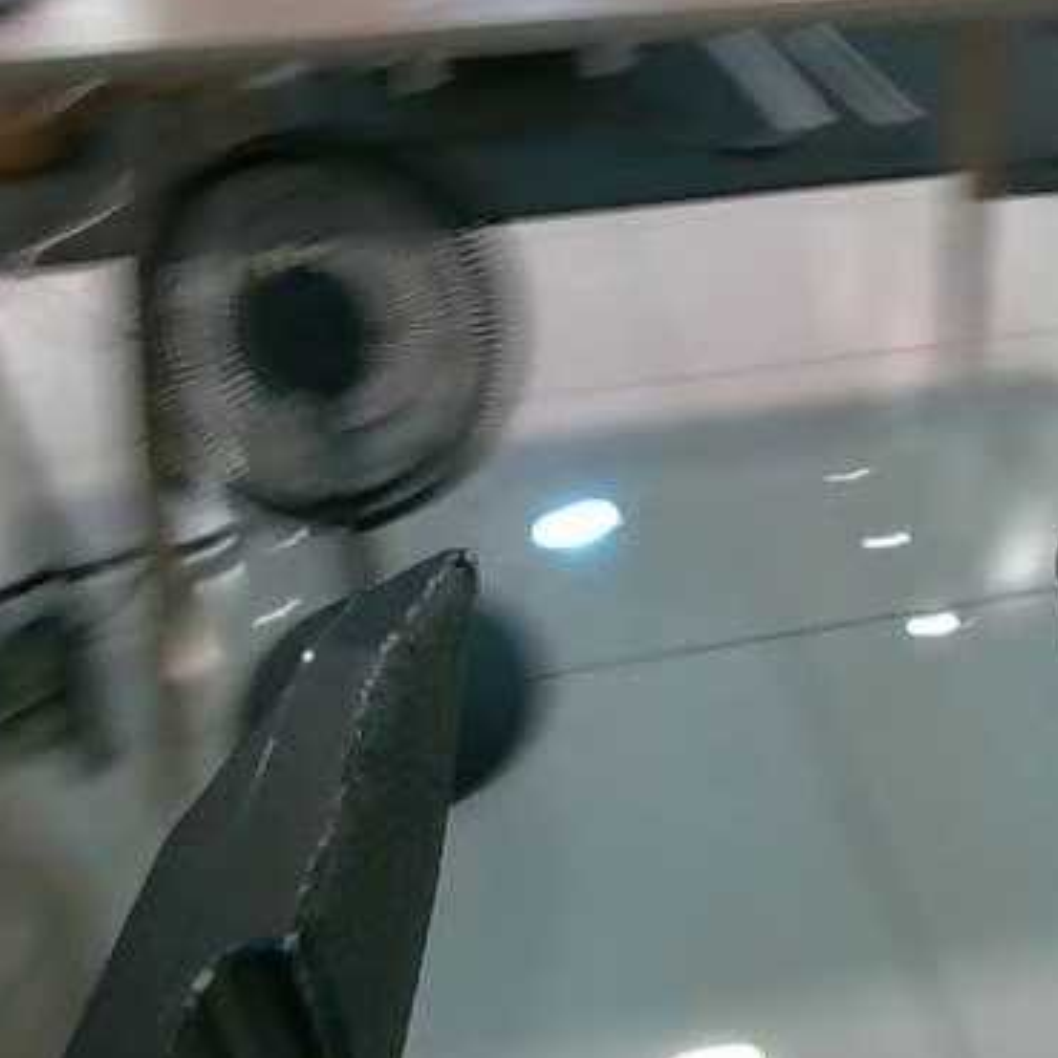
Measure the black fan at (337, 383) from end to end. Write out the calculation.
Real span ≈ 29.5 cm
Opposite edges: (299, 133), (360, 532)
Span in pixels = √((360 - 299)² + (532 - 133)²) = 404 px
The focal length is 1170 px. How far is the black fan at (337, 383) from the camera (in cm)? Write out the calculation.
Depth = focal length × real span / span in pixels = 1170 × 29.5 / 404 = 85.4 cm
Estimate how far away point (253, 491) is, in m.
0.854
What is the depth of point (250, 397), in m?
0.861
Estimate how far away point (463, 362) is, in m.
0.888
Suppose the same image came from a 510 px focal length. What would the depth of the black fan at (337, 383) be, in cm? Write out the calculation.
Depth = focal length × real span / span in pixels = 510 × 29.5 / 404 = 37.2 cm
